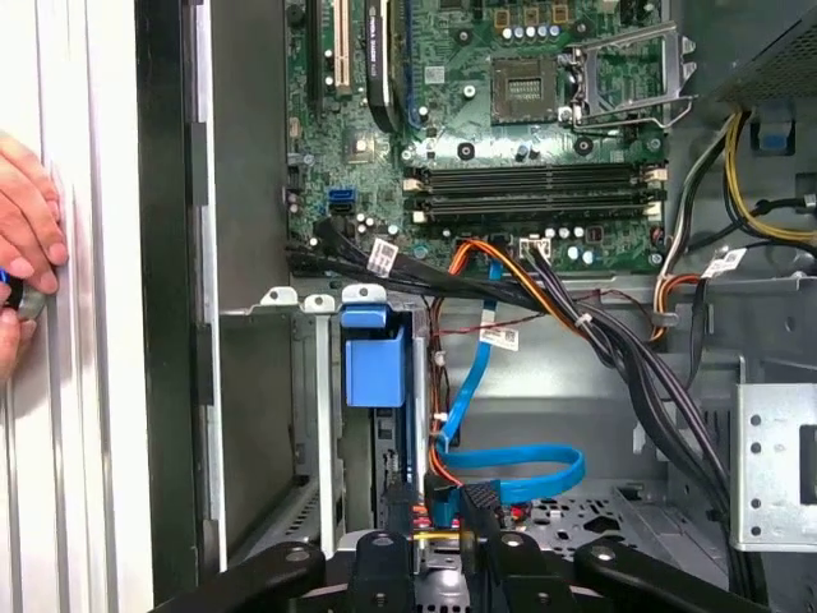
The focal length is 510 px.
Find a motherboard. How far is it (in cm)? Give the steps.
Position in the image: (447, 124)
Opposite edges: (287, 137), (664, 137)
Size in pixels = 664 - 287 = 377 px
True size ≈ 24.5 cm
Distance from the camera = focal length · true size / size in pixels = 510 · 24.5 / 377 = 33.1 cm
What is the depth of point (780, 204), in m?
0.32
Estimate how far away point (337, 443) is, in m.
0.20
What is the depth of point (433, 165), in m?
0.34
